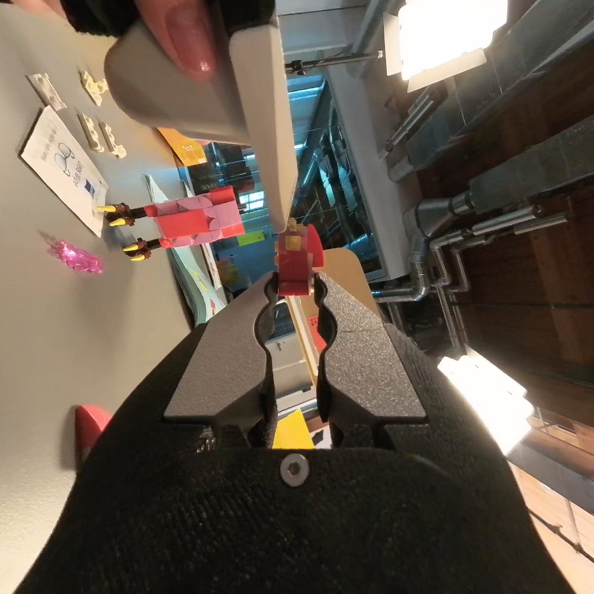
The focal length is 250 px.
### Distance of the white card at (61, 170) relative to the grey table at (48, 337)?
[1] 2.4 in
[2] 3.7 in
[2] 3.7 in

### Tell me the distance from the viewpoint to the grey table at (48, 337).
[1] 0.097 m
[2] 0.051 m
[1] 0.097 m

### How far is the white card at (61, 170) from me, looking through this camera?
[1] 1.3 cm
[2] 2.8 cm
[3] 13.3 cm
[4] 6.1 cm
[3] 13.3 cm

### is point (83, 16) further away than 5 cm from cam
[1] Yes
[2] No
[1] Yes

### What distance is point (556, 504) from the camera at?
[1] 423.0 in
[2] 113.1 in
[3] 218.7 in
[2] 113.1 in

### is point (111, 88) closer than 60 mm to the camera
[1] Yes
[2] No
[2] No

